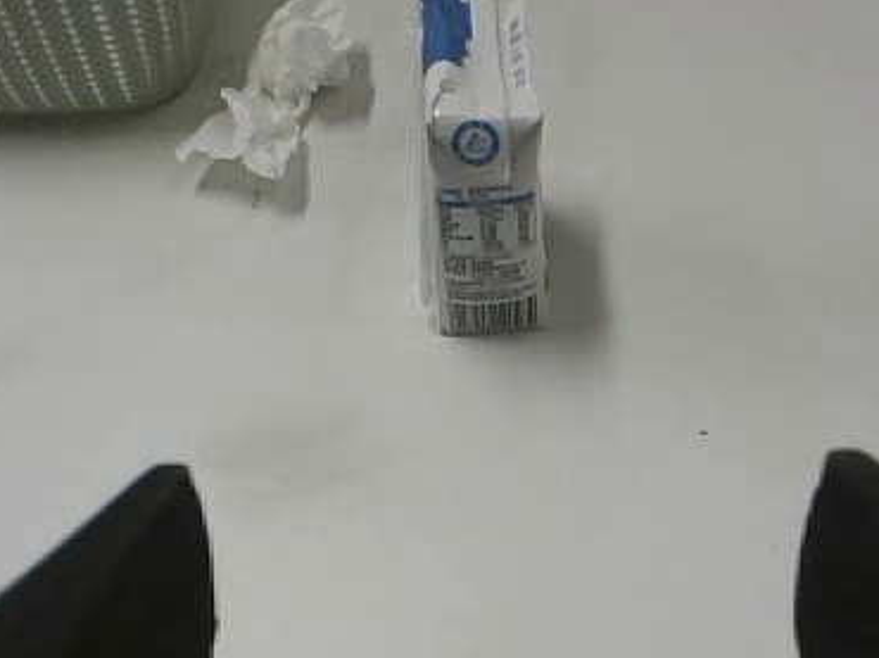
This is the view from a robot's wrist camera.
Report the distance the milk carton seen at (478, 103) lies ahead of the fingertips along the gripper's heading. Along the gripper's pointing direction, the milk carton seen at (478, 103) lies ahead of the fingertips by 202 mm.
